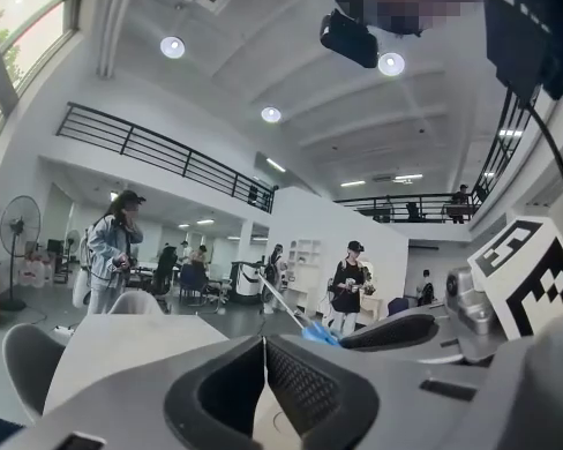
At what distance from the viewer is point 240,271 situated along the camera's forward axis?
13.191 ft

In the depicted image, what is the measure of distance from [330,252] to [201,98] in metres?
5.342

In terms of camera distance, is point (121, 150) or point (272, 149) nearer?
point (121, 150)

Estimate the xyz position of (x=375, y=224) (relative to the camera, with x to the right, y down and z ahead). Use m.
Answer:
(2.086, -0.044, 3.701)

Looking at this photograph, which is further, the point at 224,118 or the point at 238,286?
the point at 224,118

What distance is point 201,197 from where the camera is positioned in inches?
154.17

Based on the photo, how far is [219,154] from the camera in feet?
14.797

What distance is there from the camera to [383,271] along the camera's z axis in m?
3.347

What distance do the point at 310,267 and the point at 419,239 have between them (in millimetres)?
3030

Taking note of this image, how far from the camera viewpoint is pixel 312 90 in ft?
14.392

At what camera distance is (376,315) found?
113.80 inches

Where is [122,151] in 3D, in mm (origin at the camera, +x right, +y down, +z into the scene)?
(-3265, -1675, 2715)

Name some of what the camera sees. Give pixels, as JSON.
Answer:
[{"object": "scissors", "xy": [305, 324]}]

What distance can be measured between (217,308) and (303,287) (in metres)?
2.113

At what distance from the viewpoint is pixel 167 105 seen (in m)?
3.424

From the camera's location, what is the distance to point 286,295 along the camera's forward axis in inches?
160.06

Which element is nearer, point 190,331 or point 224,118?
point 190,331

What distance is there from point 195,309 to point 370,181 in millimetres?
8376
